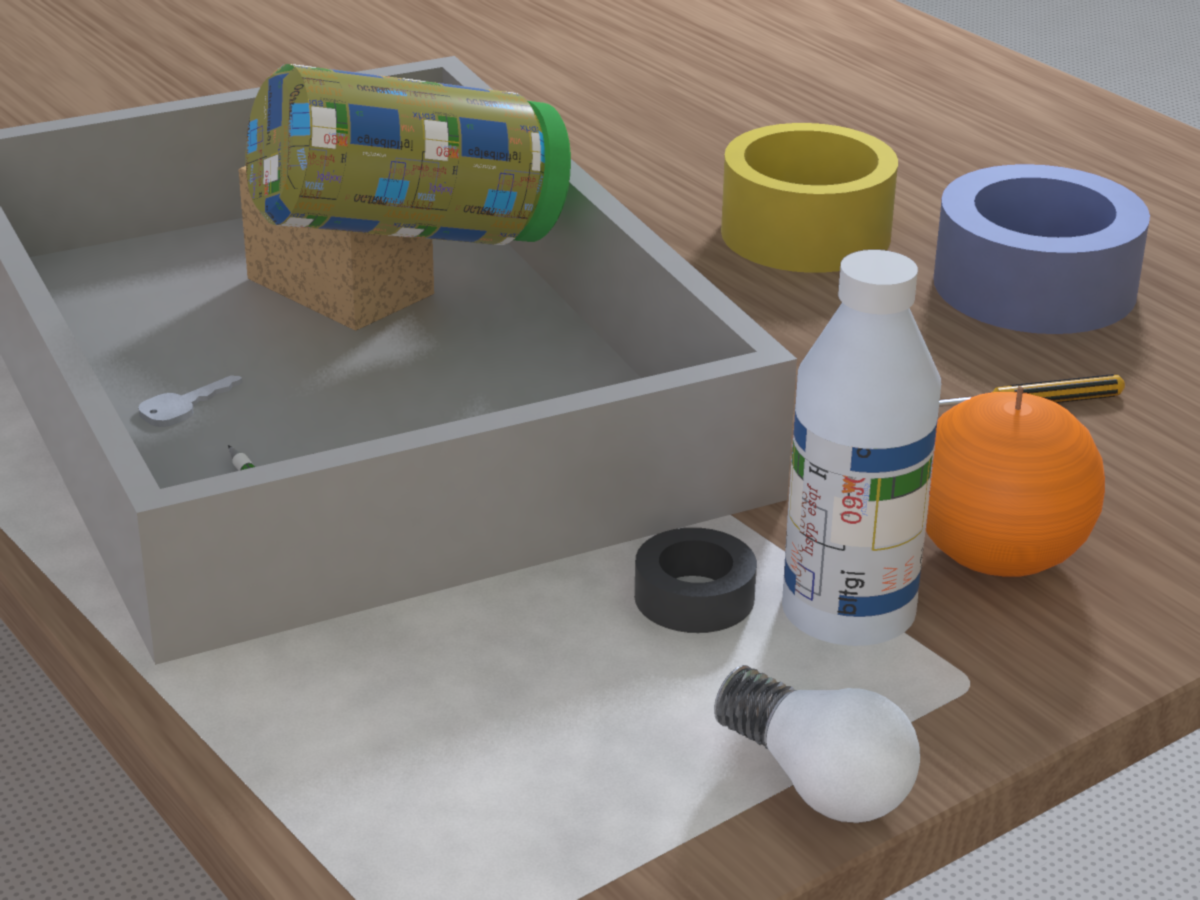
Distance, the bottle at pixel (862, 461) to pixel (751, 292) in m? 0.334 m
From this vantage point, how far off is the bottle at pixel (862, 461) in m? 0.858 m
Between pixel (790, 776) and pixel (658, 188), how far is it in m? 0.562 m
